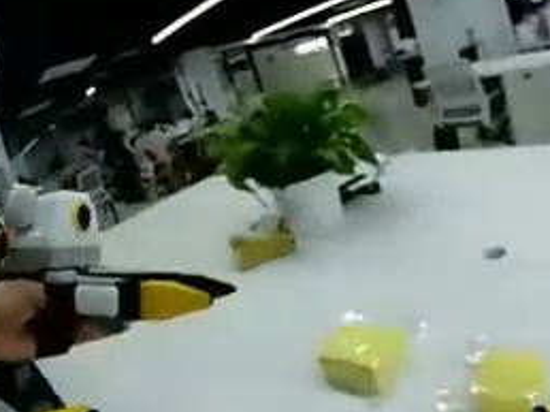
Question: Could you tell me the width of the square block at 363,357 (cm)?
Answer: Roughly 10.0 cm

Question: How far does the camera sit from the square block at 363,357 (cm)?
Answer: Roughly 48.2 cm

